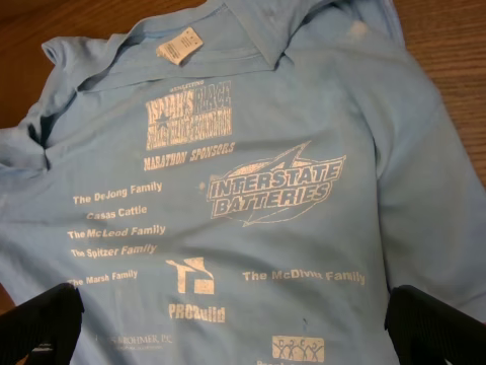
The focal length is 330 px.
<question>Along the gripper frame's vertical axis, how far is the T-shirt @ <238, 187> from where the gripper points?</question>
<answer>down by 4.5 cm</answer>
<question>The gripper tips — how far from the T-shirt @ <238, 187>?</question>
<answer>about 17.7 cm</answer>
